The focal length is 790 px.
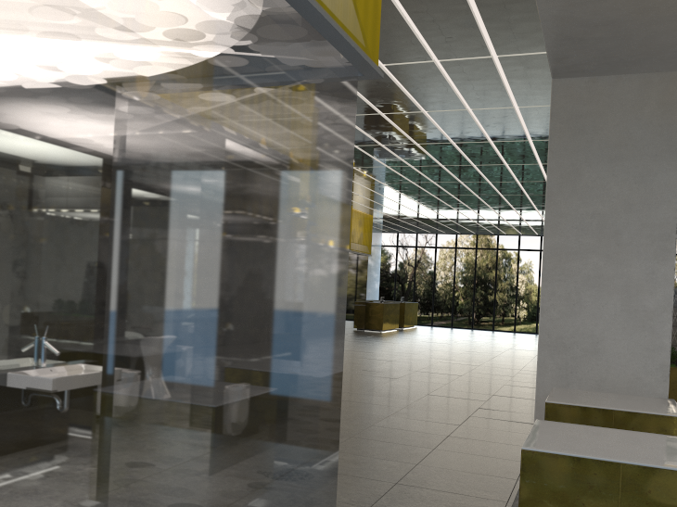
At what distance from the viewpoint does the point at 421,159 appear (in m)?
23.1

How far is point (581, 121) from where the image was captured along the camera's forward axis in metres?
12.0

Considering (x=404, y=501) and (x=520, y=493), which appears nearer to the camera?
(x=520, y=493)

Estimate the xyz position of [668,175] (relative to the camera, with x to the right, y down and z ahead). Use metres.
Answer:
(4.31, -1.02, 11.67)

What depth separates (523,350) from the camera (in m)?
34.5

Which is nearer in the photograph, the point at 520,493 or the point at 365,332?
the point at 520,493

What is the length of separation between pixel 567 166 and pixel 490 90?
3.51 metres

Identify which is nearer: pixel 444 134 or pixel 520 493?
pixel 520 493

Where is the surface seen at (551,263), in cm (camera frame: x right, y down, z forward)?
(294, 16, 1201)

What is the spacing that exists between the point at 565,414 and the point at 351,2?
5.30 metres

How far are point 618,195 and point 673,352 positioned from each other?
9046 mm

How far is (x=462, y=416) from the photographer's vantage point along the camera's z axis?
15012 millimetres

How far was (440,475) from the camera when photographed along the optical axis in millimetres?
10073

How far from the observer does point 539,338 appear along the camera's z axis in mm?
11994

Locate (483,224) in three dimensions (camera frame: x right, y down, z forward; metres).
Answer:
(7.47, -1.47, 44.16)

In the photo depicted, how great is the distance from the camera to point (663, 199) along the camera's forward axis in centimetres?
1167

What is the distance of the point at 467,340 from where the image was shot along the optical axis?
3915cm

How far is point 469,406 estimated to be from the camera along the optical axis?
54.0 feet

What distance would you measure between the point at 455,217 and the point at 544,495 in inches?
1370

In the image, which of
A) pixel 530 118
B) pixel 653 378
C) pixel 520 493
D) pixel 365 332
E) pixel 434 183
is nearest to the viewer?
pixel 520 493

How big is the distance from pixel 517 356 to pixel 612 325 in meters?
19.8

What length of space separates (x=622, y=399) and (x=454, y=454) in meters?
2.66

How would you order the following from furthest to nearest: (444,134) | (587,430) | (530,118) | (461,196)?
1. (461,196)
2. (444,134)
3. (530,118)
4. (587,430)
